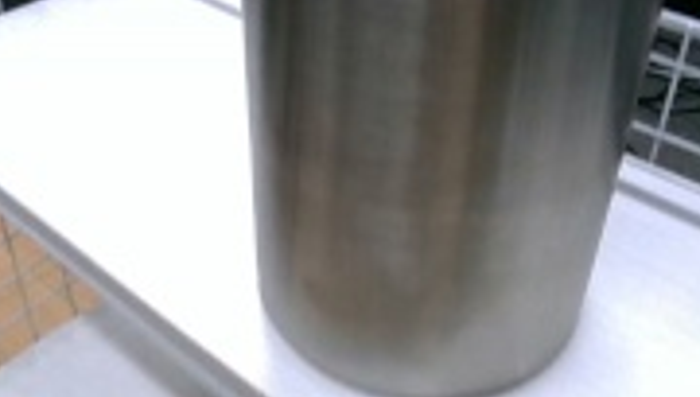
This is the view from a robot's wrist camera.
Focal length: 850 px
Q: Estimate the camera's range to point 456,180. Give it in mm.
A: 164
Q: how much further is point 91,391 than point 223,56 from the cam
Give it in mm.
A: 104
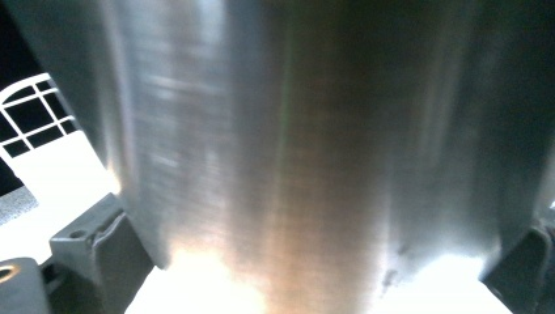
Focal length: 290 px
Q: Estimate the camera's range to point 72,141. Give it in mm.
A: 231
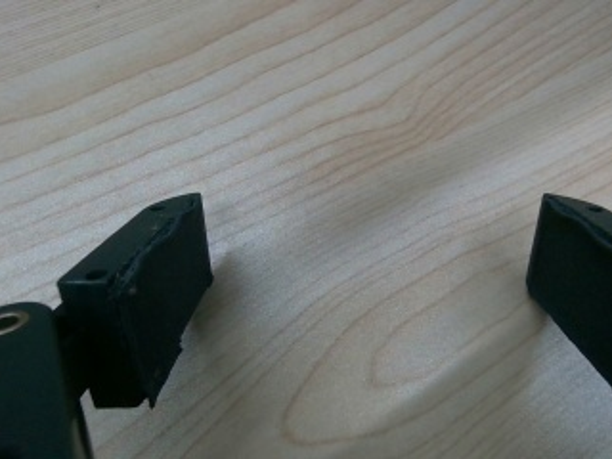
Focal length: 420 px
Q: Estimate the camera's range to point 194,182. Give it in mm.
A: 117
